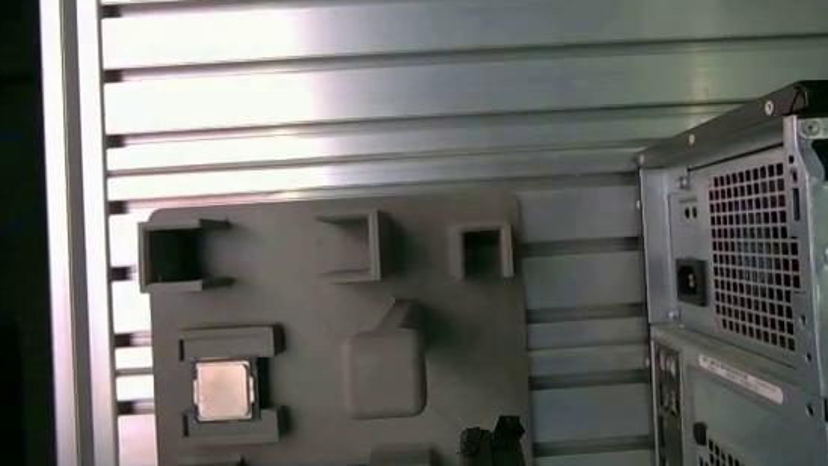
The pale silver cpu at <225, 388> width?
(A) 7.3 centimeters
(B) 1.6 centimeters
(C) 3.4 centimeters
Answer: (C) 3.4 centimeters
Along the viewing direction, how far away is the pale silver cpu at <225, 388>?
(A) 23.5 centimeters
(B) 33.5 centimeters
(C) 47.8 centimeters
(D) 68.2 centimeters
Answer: (B) 33.5 centimeters
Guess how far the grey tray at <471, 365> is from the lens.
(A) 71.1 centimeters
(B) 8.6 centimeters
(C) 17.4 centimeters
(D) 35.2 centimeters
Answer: (D) 35.2 centimeters
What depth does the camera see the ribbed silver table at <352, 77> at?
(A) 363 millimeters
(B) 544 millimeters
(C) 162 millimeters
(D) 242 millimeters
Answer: (A) 363 millimeters
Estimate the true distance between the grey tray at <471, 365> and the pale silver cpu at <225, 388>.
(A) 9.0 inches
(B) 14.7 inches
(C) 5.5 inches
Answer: (C) 5.5 inches
